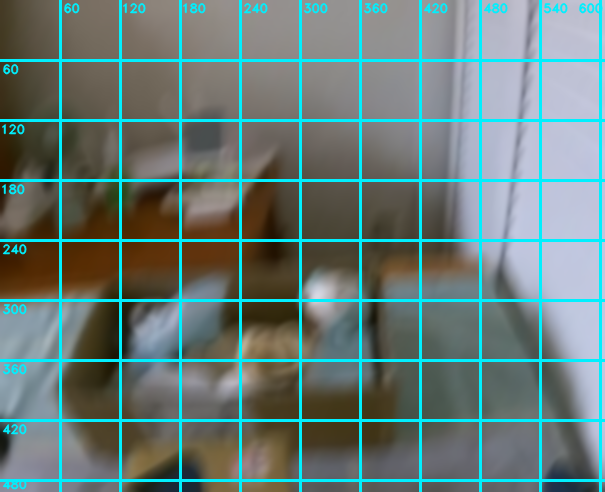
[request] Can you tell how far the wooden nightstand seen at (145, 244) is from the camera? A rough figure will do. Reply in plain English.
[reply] Looking through the camera, the wooden nightstand seen at (145, 244) is about 76 cm away.
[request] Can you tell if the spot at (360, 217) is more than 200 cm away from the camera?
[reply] No.
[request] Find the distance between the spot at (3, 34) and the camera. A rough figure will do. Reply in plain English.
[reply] From the lens, the spot at (3, 34) is about 91 cm away.
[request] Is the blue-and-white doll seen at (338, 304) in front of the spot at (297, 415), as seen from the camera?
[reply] No.
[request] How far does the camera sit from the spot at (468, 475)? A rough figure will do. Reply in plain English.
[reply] The spot at (468, 475) is at a depth of 30 cm.
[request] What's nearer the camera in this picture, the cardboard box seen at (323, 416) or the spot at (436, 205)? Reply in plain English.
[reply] When the cardboard box seen at (323, 416) and the spot at (436, 205) are compared by distance to the camera, the closer is the cardboard box seen at (323, 416).
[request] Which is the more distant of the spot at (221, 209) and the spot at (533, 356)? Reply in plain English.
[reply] Of the pair the spot at (221, 209) and the spot at (533, 356), the one farther out is the spot at (221, 209).
